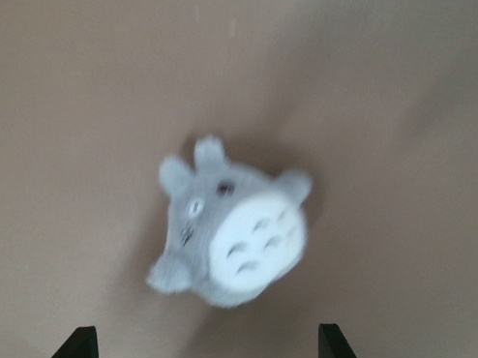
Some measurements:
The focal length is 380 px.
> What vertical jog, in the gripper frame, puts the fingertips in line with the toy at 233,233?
3.5 cm up
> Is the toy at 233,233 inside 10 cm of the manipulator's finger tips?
yep
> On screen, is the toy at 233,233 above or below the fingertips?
above
